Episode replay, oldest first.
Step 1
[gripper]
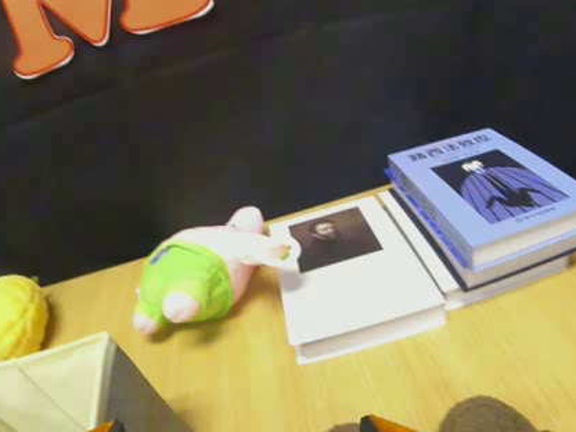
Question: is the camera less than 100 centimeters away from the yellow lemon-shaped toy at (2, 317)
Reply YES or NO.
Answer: YES

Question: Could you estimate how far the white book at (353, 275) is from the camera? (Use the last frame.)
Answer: roughly 49.3 centimeters

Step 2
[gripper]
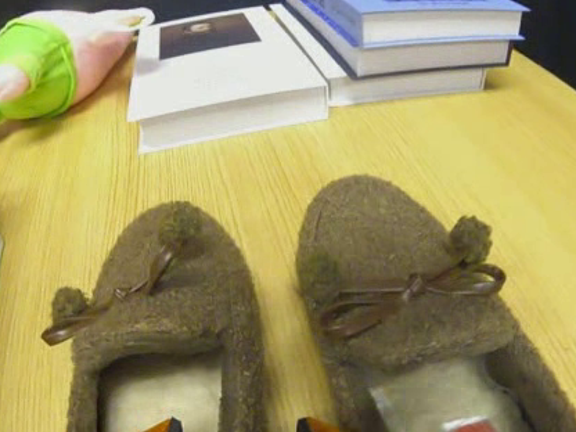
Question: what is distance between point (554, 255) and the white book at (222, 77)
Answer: roughly 30.0 centimeters

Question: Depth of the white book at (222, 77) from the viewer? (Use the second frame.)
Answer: roughly 37.2 centimeters

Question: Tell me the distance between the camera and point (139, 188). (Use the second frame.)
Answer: roughly 32.4 centimeters

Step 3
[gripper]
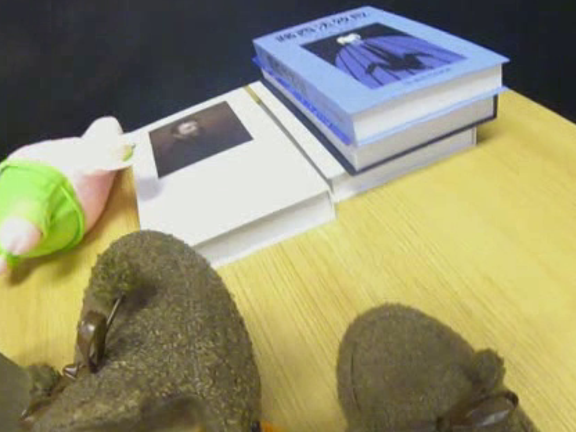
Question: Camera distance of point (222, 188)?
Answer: roughly 39.5 centimeters

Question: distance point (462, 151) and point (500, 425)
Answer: roughly 32.1 centimeters

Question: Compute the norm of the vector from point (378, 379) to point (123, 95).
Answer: roughly 63.7 centimeters

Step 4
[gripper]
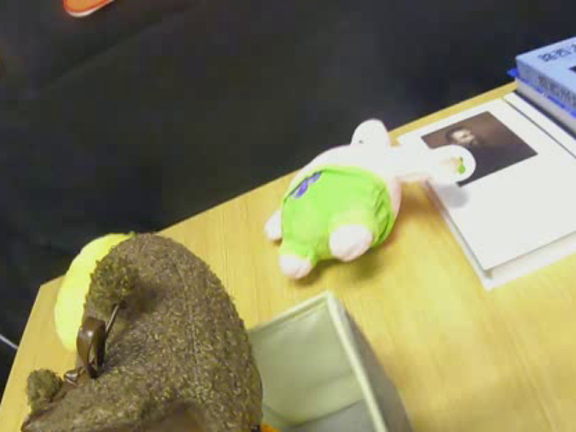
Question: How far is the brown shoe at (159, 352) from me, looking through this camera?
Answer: roughly 13.6 centimeters

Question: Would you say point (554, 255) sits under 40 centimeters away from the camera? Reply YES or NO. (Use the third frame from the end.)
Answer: YES

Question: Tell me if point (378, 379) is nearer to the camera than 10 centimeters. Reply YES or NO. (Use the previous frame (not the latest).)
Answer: NO

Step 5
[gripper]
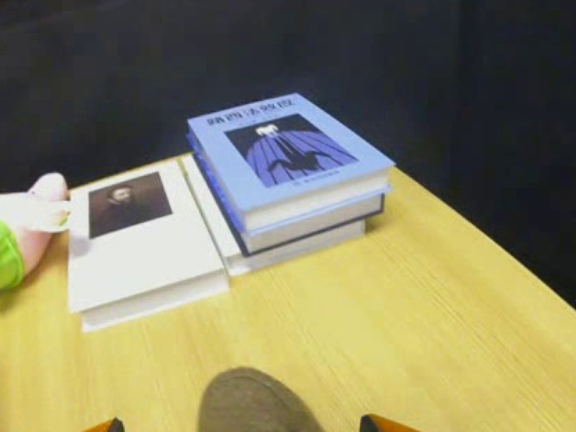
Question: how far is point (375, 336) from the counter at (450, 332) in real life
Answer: roughly 6.7 centimeters

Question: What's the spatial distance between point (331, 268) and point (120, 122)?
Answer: roughly 49.6 centimeters

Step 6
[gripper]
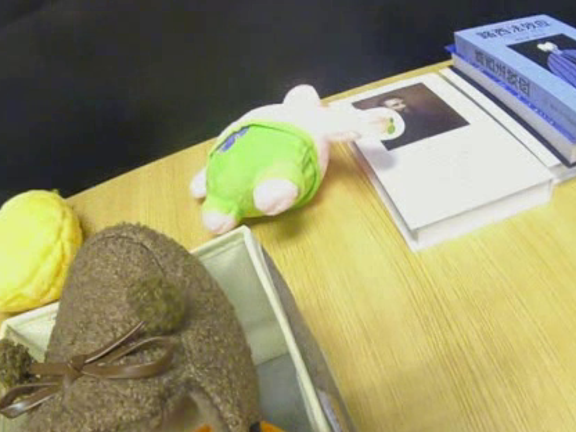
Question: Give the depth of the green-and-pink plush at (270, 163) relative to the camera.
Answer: roughly 41.7 centimeters

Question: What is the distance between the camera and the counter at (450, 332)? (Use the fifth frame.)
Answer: roughly 36.5 centimeters

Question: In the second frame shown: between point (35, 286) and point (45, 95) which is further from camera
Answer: point (45, 95)

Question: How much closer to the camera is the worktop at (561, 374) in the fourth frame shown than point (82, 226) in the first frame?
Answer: 49.9 centimeters

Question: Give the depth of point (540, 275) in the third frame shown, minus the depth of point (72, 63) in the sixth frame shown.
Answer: -33.4 centimeters

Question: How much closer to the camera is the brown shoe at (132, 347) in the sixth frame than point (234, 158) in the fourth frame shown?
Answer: 62.7 centimeters

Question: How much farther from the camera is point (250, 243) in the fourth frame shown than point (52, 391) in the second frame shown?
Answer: 40.6 centimeters

